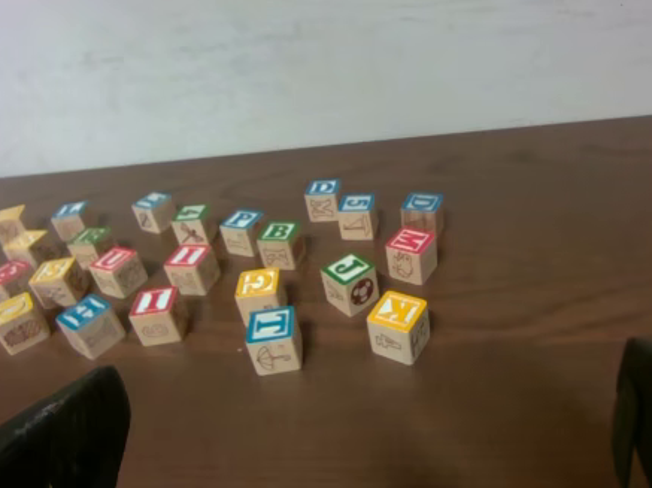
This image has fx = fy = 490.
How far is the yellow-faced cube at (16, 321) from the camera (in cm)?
39.4
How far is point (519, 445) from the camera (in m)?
0.25
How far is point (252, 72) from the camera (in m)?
0.59
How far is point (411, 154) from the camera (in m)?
0.57
